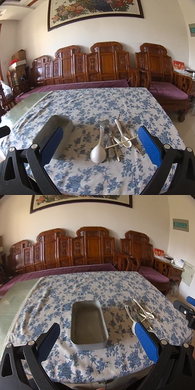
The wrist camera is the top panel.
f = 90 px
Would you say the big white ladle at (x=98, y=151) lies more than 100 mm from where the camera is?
Yes
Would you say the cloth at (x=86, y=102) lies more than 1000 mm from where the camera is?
No
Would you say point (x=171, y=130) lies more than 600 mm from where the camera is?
No
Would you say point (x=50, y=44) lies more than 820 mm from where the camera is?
Yes
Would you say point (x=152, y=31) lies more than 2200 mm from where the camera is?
No
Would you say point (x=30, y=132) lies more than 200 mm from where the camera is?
Yes
